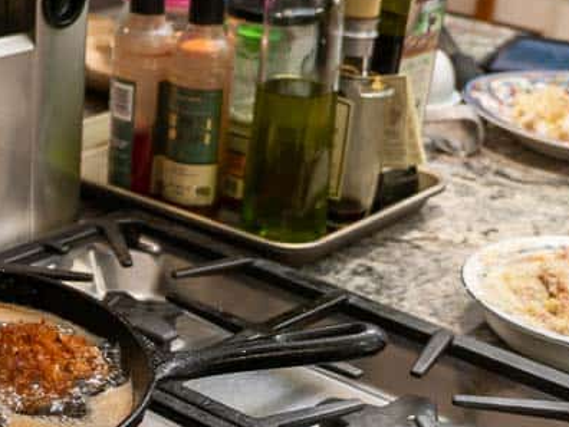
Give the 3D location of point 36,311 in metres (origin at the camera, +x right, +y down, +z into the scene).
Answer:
(-0.19, 0.08, 0.97)

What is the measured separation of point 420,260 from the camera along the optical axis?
1.32m

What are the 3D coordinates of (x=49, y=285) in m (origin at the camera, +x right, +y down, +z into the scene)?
(-0.18, 0.05, 0.96)

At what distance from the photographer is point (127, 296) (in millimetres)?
1139

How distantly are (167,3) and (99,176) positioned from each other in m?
0.21

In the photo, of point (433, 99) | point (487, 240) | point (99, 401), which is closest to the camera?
point (99, 401)

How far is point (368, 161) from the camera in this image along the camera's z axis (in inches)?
51.1

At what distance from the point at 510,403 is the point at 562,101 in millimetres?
739

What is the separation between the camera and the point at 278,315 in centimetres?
111

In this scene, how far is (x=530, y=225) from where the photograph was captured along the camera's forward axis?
1433 mm

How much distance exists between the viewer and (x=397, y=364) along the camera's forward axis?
109 cm

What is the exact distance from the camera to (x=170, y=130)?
126 cm

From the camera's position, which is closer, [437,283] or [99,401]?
[99,401]

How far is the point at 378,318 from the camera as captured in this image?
1.10 metres

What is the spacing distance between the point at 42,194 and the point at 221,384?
0.97 feet

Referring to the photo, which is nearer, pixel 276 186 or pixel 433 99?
pixel 276 186

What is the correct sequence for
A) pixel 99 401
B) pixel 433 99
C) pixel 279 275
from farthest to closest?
pixel 433 99, pixel 279 275, pixel 99 401

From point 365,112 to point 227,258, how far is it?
0.21m

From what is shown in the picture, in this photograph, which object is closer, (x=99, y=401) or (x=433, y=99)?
(x=99, y=401)

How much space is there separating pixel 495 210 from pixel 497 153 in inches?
8.1

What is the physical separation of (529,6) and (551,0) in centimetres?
6

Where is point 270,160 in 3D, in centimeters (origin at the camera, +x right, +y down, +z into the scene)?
(-1, -5, 124)

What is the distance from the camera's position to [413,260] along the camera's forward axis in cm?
131
